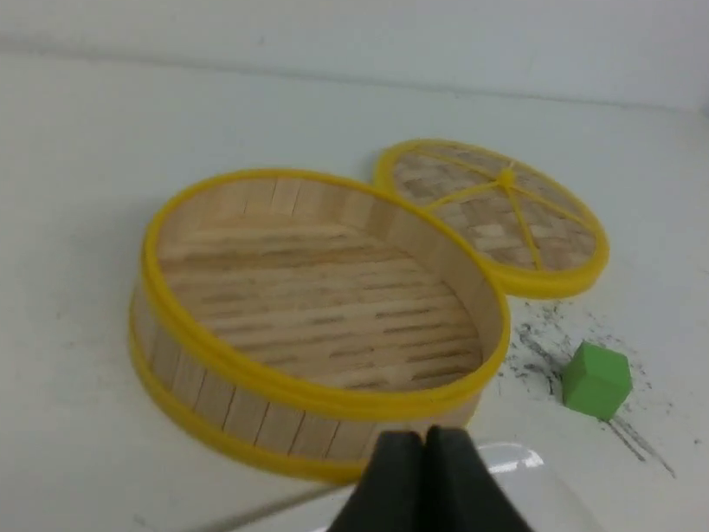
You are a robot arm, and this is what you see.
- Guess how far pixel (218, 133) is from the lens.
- 27.1 inches from the camera.
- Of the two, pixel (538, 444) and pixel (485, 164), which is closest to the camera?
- Pixel (538, 444) is closer.
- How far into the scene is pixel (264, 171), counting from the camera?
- It's roughly 21.4 inches from the lens.
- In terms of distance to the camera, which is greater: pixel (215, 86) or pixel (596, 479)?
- pixel (215, 86)
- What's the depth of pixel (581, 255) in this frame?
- That's 26.1 inches.
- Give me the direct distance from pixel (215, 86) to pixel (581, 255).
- About 14.8 inches apart.
